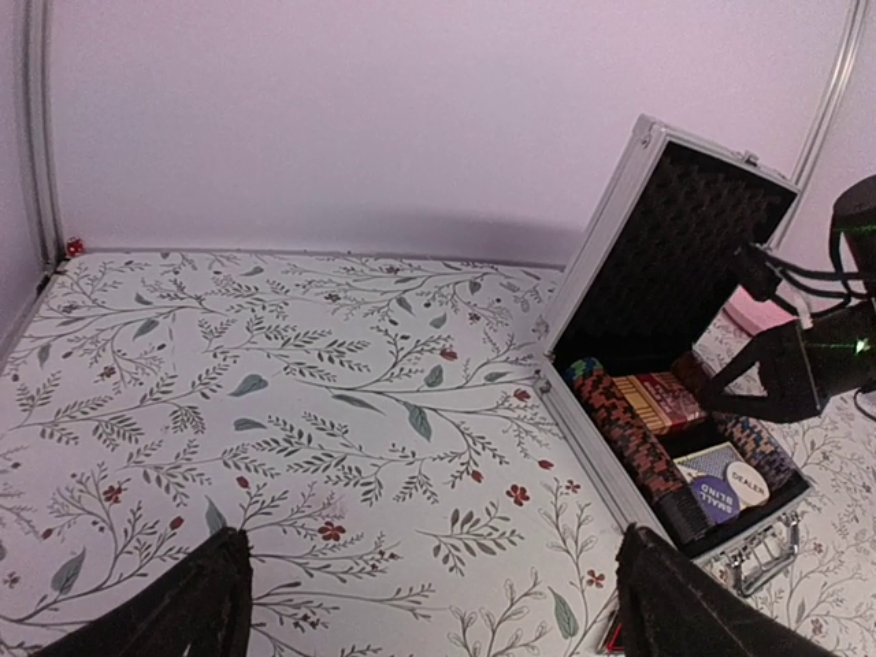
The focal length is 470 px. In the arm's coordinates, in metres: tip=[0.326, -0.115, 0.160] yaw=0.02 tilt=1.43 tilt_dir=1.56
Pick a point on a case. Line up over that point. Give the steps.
Case: at (649, 279)
Spot straight below the gripper: below the picture
Error right in the picture ≈ 0.198 m
Error up in the picture ≈ 0.279 m
Picture right, in the arm's axes = (cos(yaw), sin(yaw)) = (cos(0.02), sin(0.02)) = (1.000, 0.020)
Picture up, in the arm's axes = (-sin(yaw), cos(yaw)) = (-0.020, 1.000)
Move = error right * picture right + error up * picture up = 0.198 * (1.000, 0.020) + 0.279 * (-0.020, 1.000) = (0.192, 0.283) m
New position = tip + move = (0.326, -0.115) + (0.192, 0.283) = (0.518, 0.168) m
Distance to move = sqrt(0.192^2 + 0.283^2) = 0.342 m
Lined up already (within 0.02 m)? 0.342 >= 0.02, so no
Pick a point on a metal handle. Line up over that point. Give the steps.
Metal handle: at (768, 571)
Spot straight below the gripper: below the picture
Error right in the picture ≈ 0.292 m
Error up in the picture ≈ 0.058 m
Picture right, in the arm's axes = (cos(yaw), sin(yaw)) = (cos(0.02), sin(0.02)) = (1.000, 0.020)
Picture up, in the arm's axes = (-sin(yaw), cos(yaw)) = (-0.020, 1.000)
Move = error right * picture right + error up * picture up = 0.292 * (1.000, 0.020) + 0.058 * (-0.020, 1.000) = (0.291, 0.064) m
New position = tip + move = (0.326, -0.115) + (0.291, 0.064) = (0.617, -0.051) m
Distance to move = sqrt(0.291^2 + 0.064^2) = 0.298 m
Lined up already (within 0.02 m)? 0.298 >= 0.02, so no
